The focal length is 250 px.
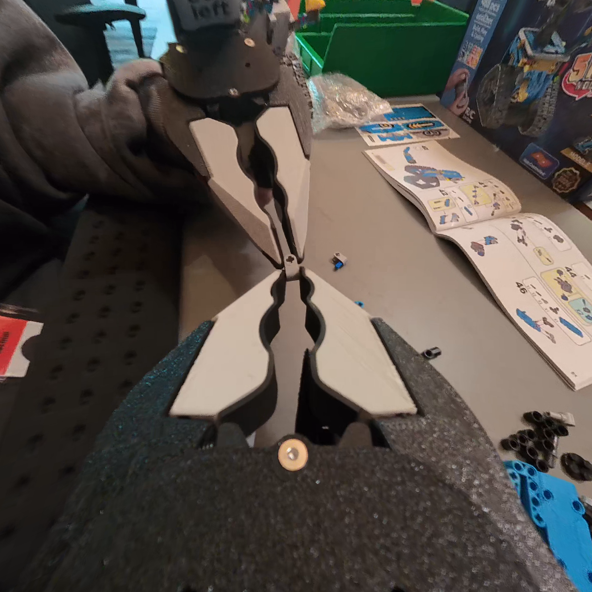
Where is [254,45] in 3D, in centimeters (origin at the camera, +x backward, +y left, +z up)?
(-16.4, 2.7, 16.6)

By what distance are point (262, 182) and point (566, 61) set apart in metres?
0.418

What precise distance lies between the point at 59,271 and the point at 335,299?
12.00 inches

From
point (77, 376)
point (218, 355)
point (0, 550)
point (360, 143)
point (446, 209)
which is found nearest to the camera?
point (218, 355)

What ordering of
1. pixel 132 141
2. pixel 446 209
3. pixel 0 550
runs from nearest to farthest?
pixel 0 550 < pixel 132 141 < pixel 446 209

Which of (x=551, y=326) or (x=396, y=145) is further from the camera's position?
(x=396, y=145)

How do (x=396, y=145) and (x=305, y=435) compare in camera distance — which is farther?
(x=396, y=145)

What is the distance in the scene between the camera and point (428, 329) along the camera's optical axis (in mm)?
225

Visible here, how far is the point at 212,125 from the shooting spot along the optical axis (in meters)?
0.152

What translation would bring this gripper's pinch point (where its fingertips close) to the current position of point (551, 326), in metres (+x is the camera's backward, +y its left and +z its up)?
(-0.076, -0.235, -0.043)

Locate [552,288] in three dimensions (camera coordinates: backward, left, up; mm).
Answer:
(-248, -256, 8)

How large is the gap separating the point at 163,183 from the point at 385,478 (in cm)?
29.0

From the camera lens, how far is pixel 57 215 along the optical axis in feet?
0.907

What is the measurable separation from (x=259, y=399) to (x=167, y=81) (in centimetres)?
19.6

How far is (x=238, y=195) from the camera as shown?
143mm

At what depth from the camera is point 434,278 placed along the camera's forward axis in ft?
0.842

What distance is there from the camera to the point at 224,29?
163 millimetres

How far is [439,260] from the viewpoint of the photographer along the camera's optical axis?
271 millimetres

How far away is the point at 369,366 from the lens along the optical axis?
7.6 cm

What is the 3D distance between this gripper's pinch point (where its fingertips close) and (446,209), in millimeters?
246

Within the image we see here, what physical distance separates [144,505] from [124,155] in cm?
27.8

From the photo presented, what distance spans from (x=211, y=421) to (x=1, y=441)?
185mm

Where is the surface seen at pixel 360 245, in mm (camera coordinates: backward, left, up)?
(-278, -72, 56)

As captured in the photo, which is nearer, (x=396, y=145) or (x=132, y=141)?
(x=132, y=141)

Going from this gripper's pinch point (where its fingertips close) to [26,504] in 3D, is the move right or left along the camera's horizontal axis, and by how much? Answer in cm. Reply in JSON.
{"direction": "left", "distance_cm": 14.4}

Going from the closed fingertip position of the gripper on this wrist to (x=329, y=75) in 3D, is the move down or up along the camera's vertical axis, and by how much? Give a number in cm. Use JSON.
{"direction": "up", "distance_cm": 36.6}

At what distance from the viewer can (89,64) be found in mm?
807
